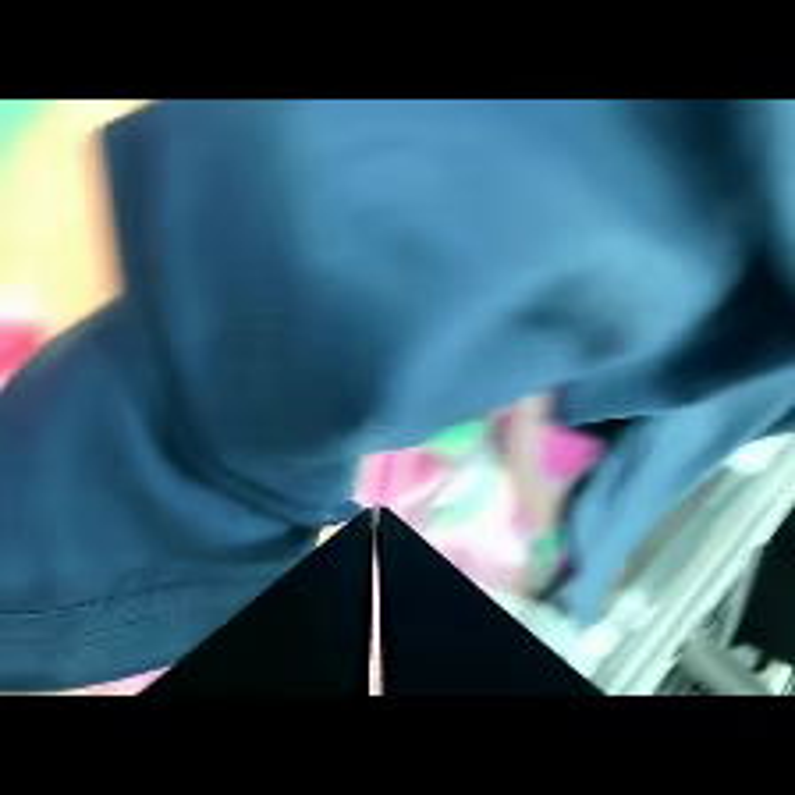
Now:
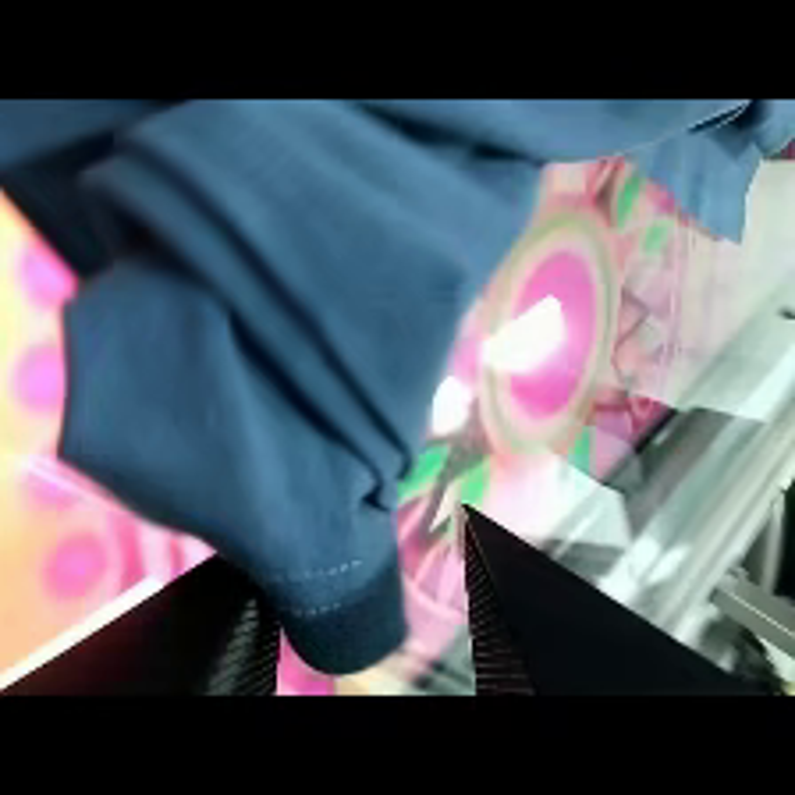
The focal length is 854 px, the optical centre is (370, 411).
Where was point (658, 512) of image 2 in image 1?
[648, 566]
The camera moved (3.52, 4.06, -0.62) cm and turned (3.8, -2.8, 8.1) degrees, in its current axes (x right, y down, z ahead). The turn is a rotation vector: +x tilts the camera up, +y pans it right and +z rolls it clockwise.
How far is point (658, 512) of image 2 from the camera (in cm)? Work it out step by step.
Same point in image 1: (648, 566)
Lens distortion: small
With the camera's turn undone = (648, 566) rotated by (-3.8, 2.8, -8.1) degrees = (723, 583)
Parallax in y = 583 - 512 = 71 px
Pixels from centre = 583 - 411 = 172 px
Depth = (focal length * move down - pixels from centre * move ahead) / parallax = (854 * 4.06 - 172 * (-0.62)) / 71 = (3467.24 - (-106.64)) / 71 = 3573.88 / 71 = 50.3 cm
